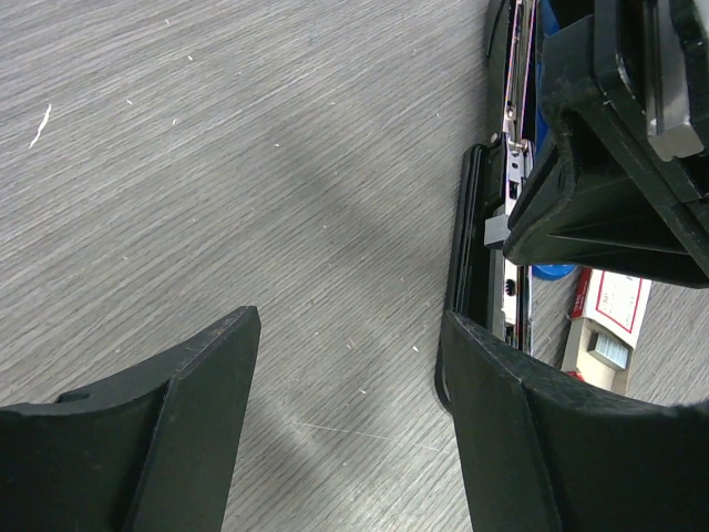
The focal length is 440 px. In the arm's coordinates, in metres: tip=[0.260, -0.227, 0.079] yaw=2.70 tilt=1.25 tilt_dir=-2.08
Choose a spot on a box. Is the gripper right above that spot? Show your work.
Box: pixel (612, 299)
Going straight down, the gripper lands at: (321, 349)
Error right in the image ≈ 0.159 m
Error up in the image ≈ 0.032 m
Image right, in the arm's axes = (cos(yaw), sin(yaw)) = (cos(2.70), sin(2.70)) = (-0.904, 0.427)
Image up, in the arm's axes = (-sin(yaw), cos(yaw)) = (-0.427, -0.904)
Move = error right × image right + error up × image up = 0.159 × (-0.904, 0.427) + 0.032 × (-0.427, -0.904) = (-0.157, 0.039) m
New position = tip + move = (0.260, -0.227) + (-0.157, 0.039) = (0.103, -0.188) m
Length of the move = √((-0.157)² + 0.039²) = 0.162 m
Lined up (within 0.02 m)? 0.162 ≥ 0.02, so no
